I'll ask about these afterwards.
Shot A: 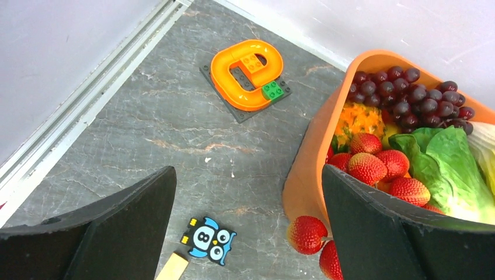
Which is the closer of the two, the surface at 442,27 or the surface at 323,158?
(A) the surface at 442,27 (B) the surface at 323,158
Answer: (B)
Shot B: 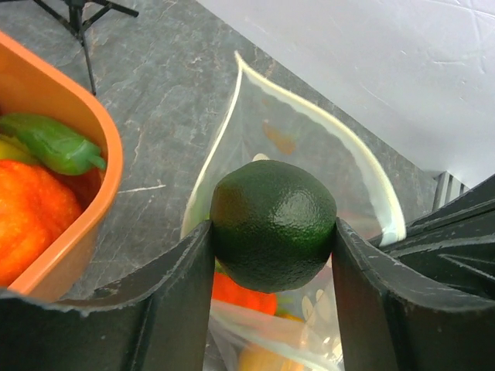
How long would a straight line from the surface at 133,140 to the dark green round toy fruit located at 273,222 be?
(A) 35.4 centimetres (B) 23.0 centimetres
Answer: (A)
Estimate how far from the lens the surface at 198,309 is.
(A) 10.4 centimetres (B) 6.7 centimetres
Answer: (A)
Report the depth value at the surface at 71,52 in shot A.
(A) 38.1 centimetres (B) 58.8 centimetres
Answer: (A)
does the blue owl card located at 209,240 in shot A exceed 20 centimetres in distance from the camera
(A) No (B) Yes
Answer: (B)
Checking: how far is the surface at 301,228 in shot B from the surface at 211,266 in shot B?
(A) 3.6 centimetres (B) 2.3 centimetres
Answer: (A)
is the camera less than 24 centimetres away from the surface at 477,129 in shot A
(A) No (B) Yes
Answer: (A)
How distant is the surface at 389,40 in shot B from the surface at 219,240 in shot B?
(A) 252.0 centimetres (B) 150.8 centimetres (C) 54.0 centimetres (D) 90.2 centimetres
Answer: (C)
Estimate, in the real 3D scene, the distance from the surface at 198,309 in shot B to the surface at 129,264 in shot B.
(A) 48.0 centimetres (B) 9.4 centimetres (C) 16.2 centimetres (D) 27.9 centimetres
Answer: (D)
